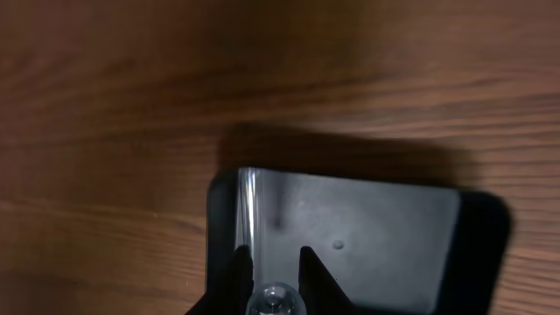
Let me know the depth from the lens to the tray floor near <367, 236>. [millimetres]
220 mm
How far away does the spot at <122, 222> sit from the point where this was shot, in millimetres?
241 mm
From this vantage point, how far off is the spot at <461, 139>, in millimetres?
203 mm
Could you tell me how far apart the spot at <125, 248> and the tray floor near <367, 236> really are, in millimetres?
205 mm
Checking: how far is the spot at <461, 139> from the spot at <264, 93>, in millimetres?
146 mm
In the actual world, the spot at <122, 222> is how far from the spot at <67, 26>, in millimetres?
161 mm
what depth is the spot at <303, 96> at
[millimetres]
207 mm
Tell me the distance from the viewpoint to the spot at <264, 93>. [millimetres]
210 mm
